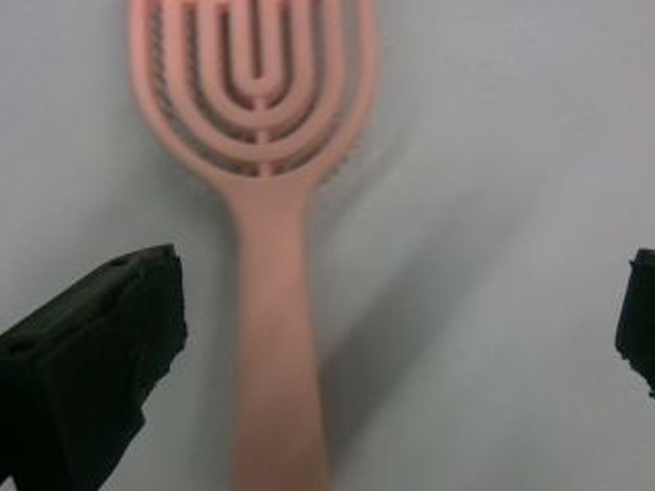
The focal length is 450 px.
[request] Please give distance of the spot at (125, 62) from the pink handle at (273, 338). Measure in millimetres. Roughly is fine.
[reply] 119
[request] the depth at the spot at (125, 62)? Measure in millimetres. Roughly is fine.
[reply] 169
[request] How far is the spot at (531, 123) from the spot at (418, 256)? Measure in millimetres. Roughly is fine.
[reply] 65
